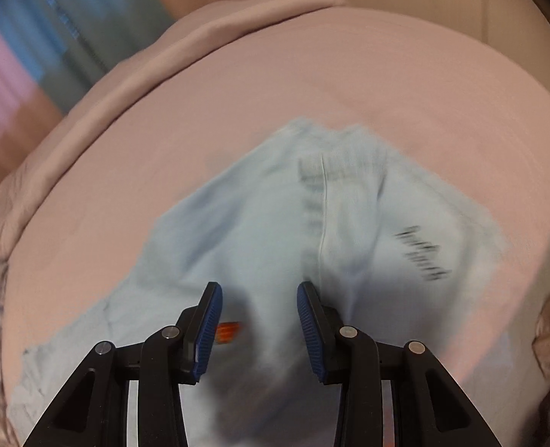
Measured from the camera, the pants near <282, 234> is 149 millimetres away.
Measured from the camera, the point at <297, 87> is 244 millimetres away.
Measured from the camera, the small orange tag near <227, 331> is 130 millimetres away.
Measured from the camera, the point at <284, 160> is 177 millimetres away.
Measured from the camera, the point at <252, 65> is 331 millimetres away.
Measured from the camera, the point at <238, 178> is 179 millimetres away.
